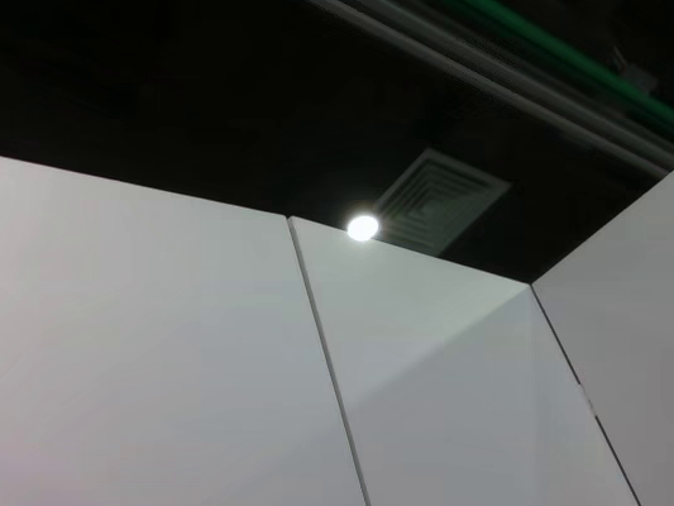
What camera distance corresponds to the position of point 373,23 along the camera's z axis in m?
2.009

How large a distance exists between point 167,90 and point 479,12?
0.880 meters

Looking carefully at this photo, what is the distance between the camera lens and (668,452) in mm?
808

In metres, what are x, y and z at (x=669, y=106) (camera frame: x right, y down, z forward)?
(1.181, -0.520, 2.744)

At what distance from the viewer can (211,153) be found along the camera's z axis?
2257 millimetres

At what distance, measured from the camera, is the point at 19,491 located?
463mm

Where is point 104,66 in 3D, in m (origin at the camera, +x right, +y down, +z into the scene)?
(-0.576, -0.463, 1.946)

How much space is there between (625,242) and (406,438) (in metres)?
0.397

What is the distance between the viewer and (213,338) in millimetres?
623

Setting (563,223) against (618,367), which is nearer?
(618,367)

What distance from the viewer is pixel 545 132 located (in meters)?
2.586

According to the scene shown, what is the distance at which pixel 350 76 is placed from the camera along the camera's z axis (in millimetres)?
2210

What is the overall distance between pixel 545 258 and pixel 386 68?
1285 millimetres

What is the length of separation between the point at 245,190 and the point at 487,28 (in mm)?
864

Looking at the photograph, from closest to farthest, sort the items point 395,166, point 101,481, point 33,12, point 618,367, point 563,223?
1. point 101,481
2. point 618,367
3. point 33,12
4. point 395,166
5. point 563,223

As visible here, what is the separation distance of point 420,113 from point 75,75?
39.94 inches

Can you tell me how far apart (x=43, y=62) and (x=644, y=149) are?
6.511ft

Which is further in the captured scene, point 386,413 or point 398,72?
point 398,72

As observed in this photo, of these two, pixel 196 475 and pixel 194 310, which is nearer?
pixel 196 475

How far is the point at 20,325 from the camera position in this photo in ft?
1.753

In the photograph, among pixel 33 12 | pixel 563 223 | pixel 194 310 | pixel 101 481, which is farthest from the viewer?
pixel 563 223

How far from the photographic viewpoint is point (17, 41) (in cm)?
181.8

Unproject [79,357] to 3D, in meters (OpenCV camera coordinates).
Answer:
(-0.179, 0.073, 0.543)
